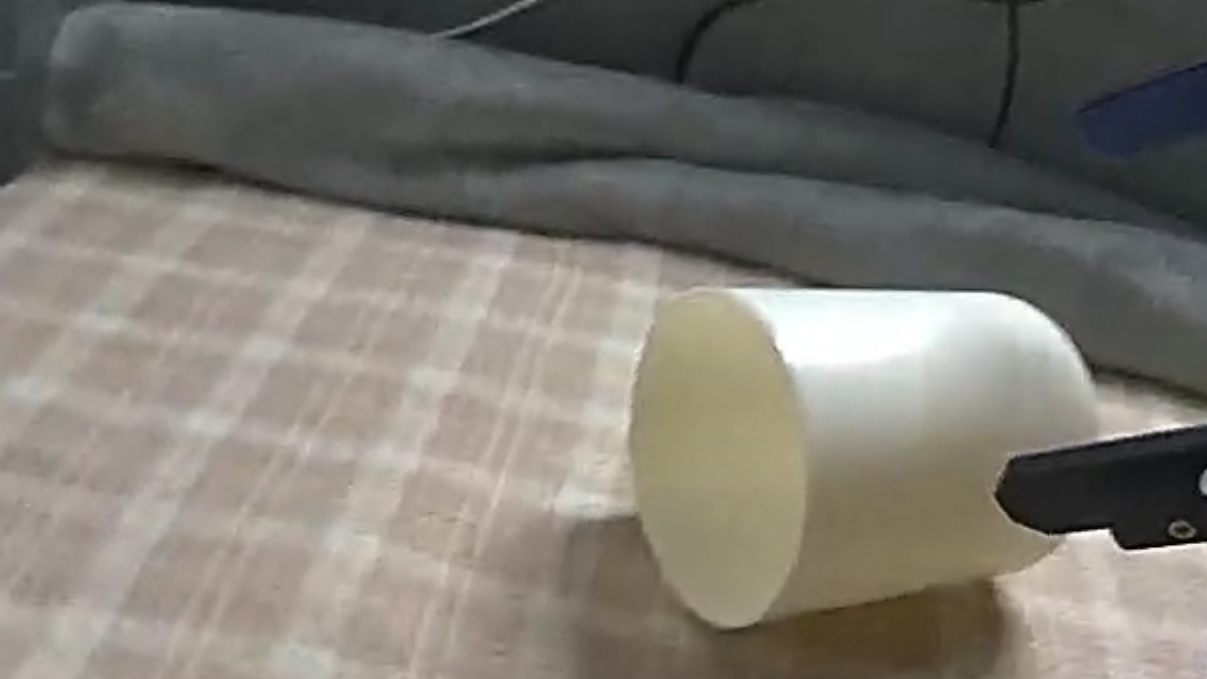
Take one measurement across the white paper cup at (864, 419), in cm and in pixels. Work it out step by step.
Actual span ≈ 6.5 cm
Edge pixels: (864, 291), (864, 602)
Span in the image = 602 - 291 = 311 px
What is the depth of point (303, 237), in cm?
38.6
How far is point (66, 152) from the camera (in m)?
0.412
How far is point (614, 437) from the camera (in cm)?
32.3
